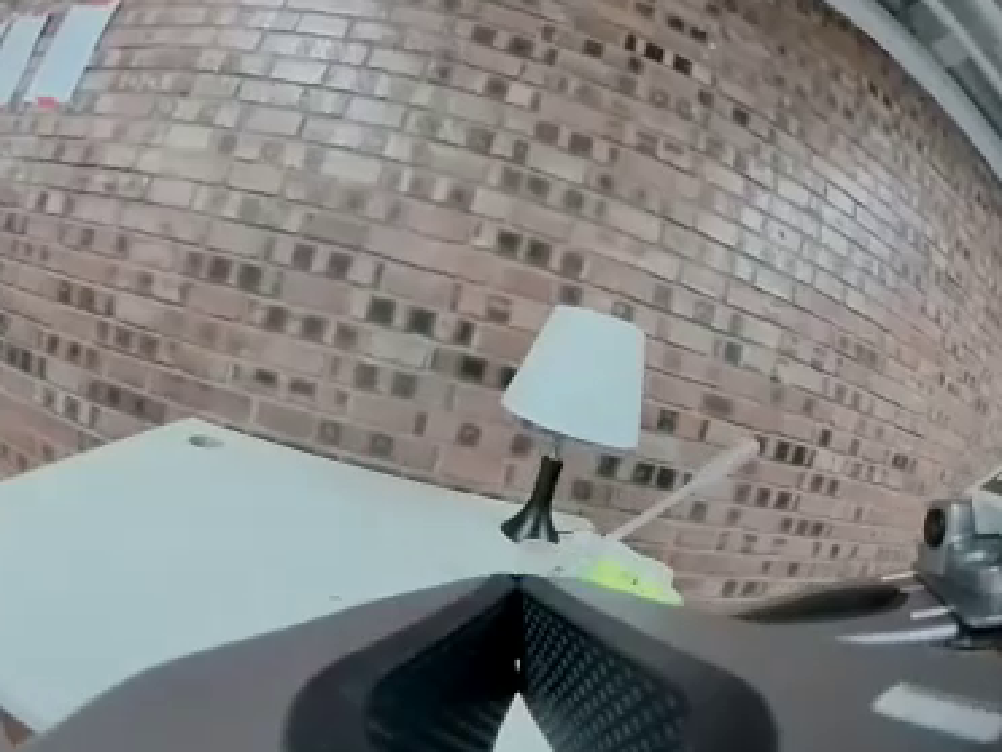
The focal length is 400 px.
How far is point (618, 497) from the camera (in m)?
0.807
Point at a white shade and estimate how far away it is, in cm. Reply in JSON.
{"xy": [580, 378], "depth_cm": 53.2}
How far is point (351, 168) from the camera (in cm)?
67.7
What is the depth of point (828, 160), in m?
0.836
